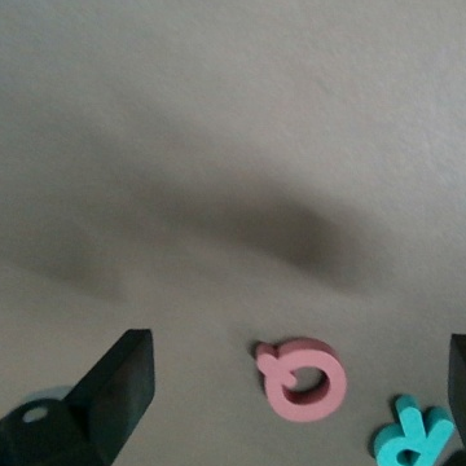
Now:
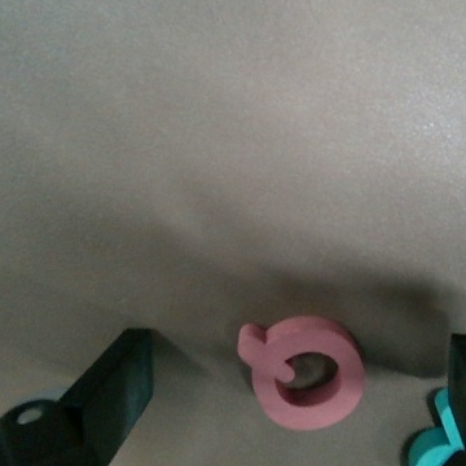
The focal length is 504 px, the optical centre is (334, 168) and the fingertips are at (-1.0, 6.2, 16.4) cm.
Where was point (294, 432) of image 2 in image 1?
[292, 424]
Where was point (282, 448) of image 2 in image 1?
[282, 435]
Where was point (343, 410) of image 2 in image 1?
[329, 409]
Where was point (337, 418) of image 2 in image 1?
[324, 414]
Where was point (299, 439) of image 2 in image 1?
[295, 429]
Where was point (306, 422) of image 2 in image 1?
[301, 416]
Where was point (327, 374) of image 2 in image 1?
[318, 382]
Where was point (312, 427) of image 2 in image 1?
[306, 420]
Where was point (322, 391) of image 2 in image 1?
[315, 394]
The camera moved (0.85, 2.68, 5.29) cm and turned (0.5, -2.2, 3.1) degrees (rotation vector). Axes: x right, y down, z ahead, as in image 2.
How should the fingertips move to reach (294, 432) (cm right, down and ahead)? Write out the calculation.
Same point in image 1: (292, 424)
Lens distortion: small
Corrected for the turn = (292, 424) rotated by (-0.5, 2.2, -3.1) degrees = (325, 430)
Disparity in x = 325 − 294 = 31 px
Pixels from centre = 325 − 334 = -9 px
Depth = (focal length × move right − pixels from centre × move ahead) ÷ disparity = (504 × 0.85 − (-9) × 5.29) ÷ 31 = (428.4 − (-47.61)) ÷ 31 = 476.01 ÷ 31 = 15.4 cm
Right of the camera = (x − centre x) × depth ÷ focal length = (294 − 334) × 15.4 ÷ 504 = -1.2 cm
Down from the camera = (y − centre y) × depth ÷ focal length = (432 − 168) × 15.4 ÷ 504 = 8.1 cm
From the fingertips = (right, down, depth) − fingertips = (-1.2, 8.1, 15.4) − (-1.0, 6.2, 16.4) = (-0.2, 1.9, -1.0) cm
Would the fingertips close on that exact spot? no
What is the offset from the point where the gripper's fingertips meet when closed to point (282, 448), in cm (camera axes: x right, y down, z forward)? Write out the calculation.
Same point in image 1: (282, 435)
Lens distortion: small
Corrected for the turn = (282, 435) rotated by (-0.5, 2.2, -3.1) degrees = (316, 442)
Disparity in x = 316 − 282 = 34 px
Pixels from centre = 316 − 334 = -18 px
Depth = (focal length × move right − pixels from centre × move ahead) ÷ disparity = (504 × 0.85 − (-18) × 5.29) ÷ 34 = (428.4 − (-95.22)) ÷ 34 = 523.62 ÷ 34 = 15.4 cm
Right of the camera = (x − centre x) × depth ÷ focal length = (282 − 334) × 15.4 ÷ 504 = -1.6 cm
Down from the camera = (y − centre y) × depth ÷ focal length = (448 − 168) × 15.4 ÷ 504 = 8.6 cm
From the fingertips = (right, down, depth) − fingertips = (-1.6, 8.6, 15.4) − (-1.0, 6.2, 16.4) = (-0.6, 2.4, -1.0) cm
Would the fingertips close on that exact spot? no
